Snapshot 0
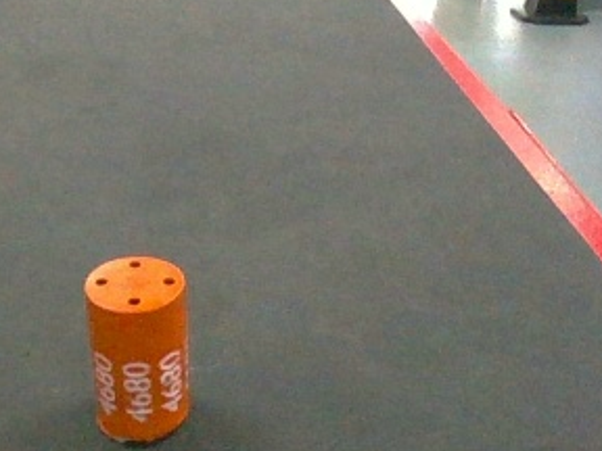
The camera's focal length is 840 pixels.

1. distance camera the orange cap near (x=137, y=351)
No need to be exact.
0.37 meters.
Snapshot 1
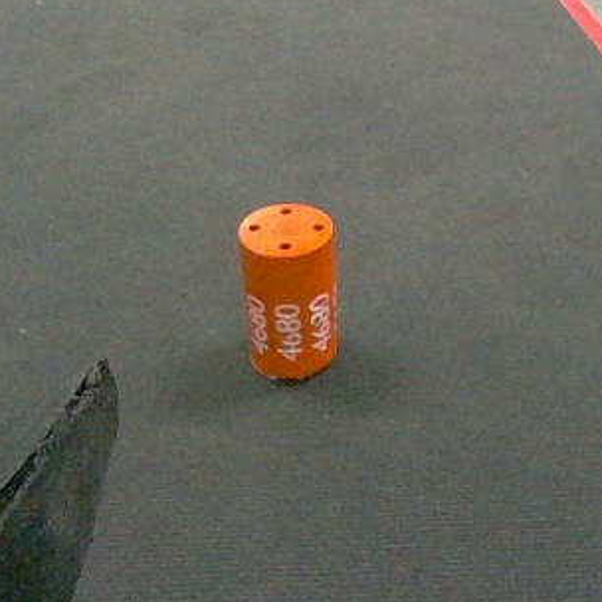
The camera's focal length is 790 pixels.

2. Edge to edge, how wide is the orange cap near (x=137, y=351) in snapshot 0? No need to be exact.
0.04 meters.
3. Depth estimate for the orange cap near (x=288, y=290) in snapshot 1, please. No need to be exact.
0.36 meters.
